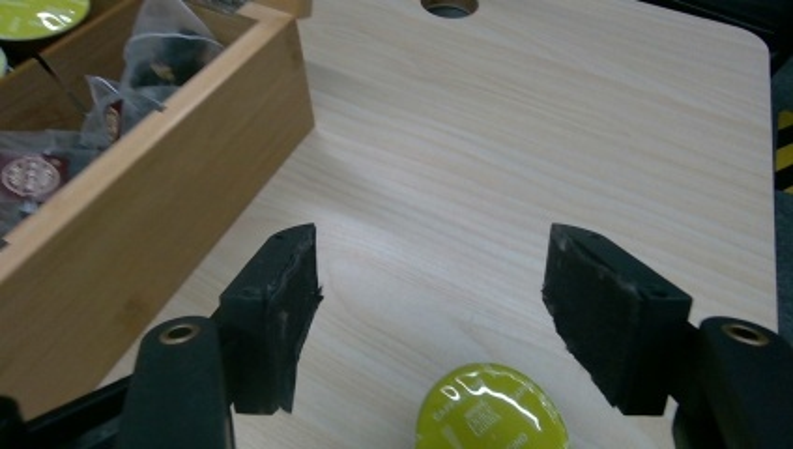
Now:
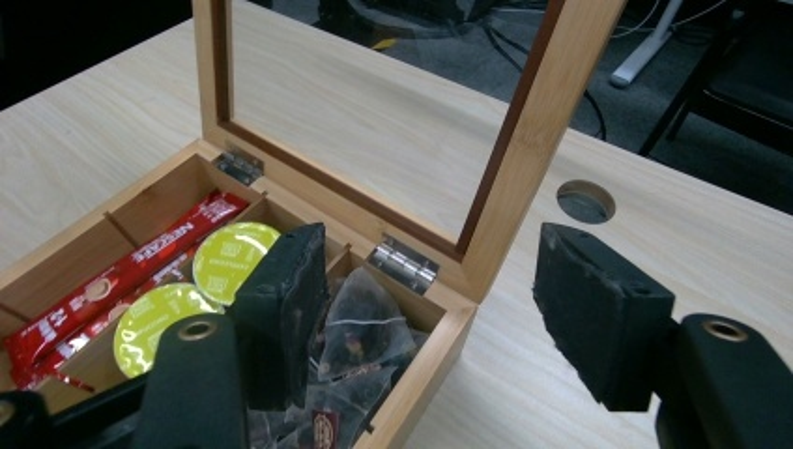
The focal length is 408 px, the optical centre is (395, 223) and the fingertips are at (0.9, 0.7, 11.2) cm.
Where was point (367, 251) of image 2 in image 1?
out of view
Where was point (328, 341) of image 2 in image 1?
[131, 65]
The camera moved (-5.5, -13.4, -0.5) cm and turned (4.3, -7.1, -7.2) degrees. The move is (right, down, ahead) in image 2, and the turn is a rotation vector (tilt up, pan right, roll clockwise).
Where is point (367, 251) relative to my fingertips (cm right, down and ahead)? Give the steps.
In image 1: out of view, so can't triangulate
Depth by eye: about 23.5 cm
Right of the camera = (x - centre x) * depth / focal length = (367 - 395) * 23.5 / 408 = -1.6 cm
Down from the camera = (y - centre y) * depth / focal length = (251 - 223) * 23.5 / 408 = 1.6 cm
From the fingertips = (right, down, depth) - fingertips = (-1.6, 1.6, 23.5) - (0.9, 0.7, 11.2) = (-2.5, 0.9, 12.3) cm
Would closing now pinch that exact spot? no
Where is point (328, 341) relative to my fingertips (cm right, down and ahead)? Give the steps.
In image 1: (131, 65)
Lens distortion: small
Corrected for the turn = (131, 65) rotated by (-4.3, 7.1, 7.2) degrees = (221, 82)
Shift in y = 82 - 341 = -259 px
Pixels from centre = 82 - 223 = -141 px
Depth = (focal length * move down - pixels from centre * move ahead) / shift = (408 * (-13.4) - (-141) * (-0.5)) / (-259) = (-5467.2 - 70.5) / (-259) = -5537.7 / (-259) = 21.4 cm
Right of the camera = (x - centre x) * depth / focal length = (328 - 395) * 21.4 / 408 = -3.5 cm
Down from the camera = (y - centre y) * depth / focal length = (341 - 223) * 21.4 / 408 = 6.2 cm
From the fingertips = (right, down, depth) - fingertips = (-3.5, 6.2, 21.4) - (0.9, 0.7, 11.2) = (-4.4, 5.5, 10.2) cm
Would closing now pinch that exact spot? no
